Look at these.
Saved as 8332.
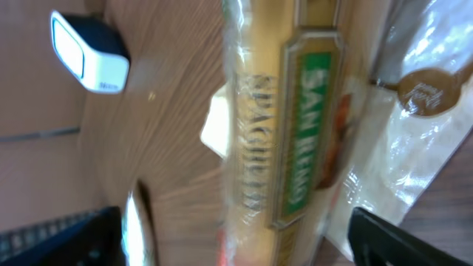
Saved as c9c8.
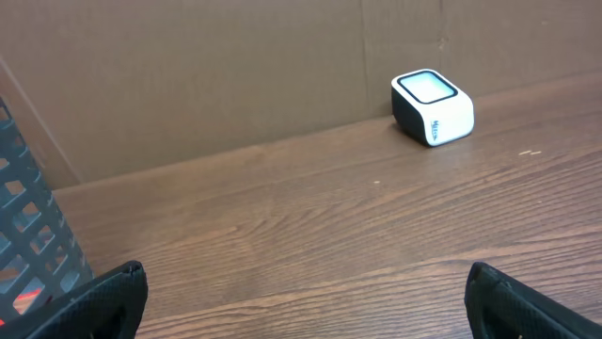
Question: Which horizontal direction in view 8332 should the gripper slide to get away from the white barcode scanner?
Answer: right

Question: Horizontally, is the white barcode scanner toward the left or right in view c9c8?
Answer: right

